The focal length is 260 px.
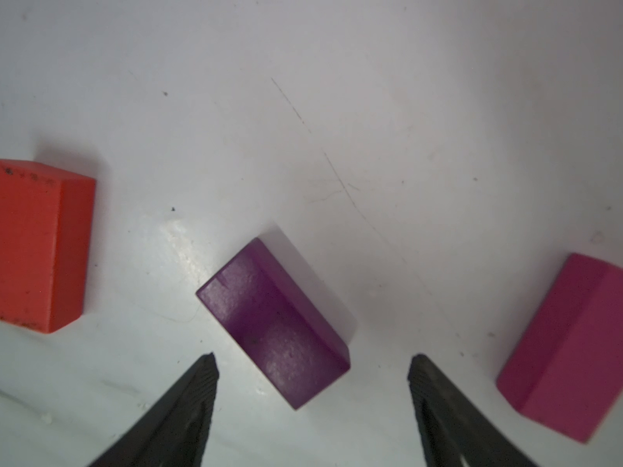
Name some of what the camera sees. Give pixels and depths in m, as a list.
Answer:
- purple block [270,320]: 0.099 m

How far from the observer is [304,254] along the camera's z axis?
109 millimetres

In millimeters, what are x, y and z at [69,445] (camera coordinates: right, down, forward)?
(-120, 98, 133)

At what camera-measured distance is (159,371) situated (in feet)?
0.403

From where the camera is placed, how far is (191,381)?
0.270ft

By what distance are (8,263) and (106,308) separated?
0.121 feet

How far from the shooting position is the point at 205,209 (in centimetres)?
10.7

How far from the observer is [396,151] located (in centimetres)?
9.9

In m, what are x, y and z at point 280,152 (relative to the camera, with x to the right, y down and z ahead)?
(-0.012, -0.030, 0.101)

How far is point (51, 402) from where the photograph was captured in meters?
0.129

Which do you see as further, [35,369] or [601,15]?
[35,369]

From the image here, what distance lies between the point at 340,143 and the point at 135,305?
0.363 feet

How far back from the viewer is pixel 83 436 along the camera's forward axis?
13.1 cm

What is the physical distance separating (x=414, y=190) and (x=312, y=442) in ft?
0.381

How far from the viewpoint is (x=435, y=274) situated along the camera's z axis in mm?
107

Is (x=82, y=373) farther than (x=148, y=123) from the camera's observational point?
Yes

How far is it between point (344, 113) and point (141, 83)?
79mm
